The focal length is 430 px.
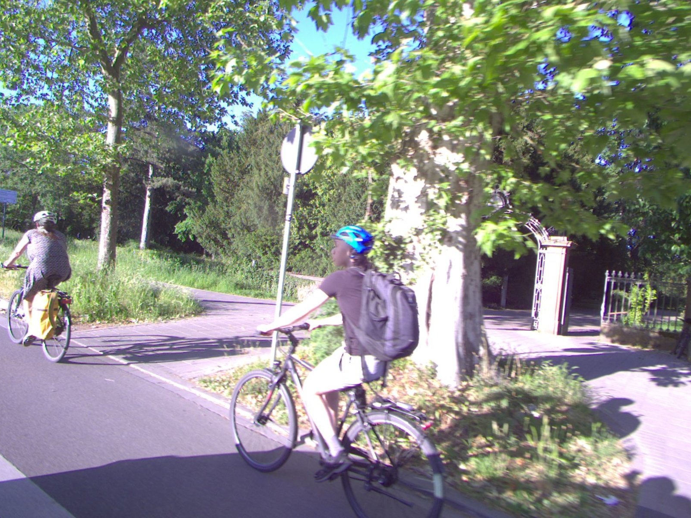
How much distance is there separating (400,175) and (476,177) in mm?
879

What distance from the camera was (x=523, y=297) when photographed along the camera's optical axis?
29624 mm

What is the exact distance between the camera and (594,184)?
4.74 metres

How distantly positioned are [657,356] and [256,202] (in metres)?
27.7

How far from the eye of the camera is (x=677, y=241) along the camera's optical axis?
59.0ft

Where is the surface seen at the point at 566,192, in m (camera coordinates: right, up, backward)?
(2.42, 0.70, -4.58)

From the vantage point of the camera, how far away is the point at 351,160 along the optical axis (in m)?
4.67

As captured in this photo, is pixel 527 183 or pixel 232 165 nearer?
pixel 527 183

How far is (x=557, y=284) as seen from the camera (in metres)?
14.1

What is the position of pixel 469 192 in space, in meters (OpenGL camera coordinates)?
(1.40, 0.73, -4.79)

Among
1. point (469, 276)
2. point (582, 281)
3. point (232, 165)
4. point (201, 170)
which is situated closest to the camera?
point (469, 276)

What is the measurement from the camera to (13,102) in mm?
10547

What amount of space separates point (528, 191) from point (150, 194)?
201 ft

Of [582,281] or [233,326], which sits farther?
[582,281]

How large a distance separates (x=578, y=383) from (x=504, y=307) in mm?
20076

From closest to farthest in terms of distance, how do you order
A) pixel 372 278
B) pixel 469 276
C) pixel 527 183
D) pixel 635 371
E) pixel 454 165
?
pixel 372 278
pixel 454 165
pixel 469 276
pixel 527 183
pixel 635 371

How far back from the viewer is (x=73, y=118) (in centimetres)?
1353

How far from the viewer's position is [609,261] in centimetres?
3661

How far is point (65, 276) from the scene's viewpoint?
5.28 metres

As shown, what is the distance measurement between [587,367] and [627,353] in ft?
13.3

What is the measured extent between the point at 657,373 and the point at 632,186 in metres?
5.02

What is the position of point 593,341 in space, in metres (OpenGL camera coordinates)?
(8.40, -2.67, -13.99)

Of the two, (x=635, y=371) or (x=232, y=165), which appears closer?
(x=635, y=371)
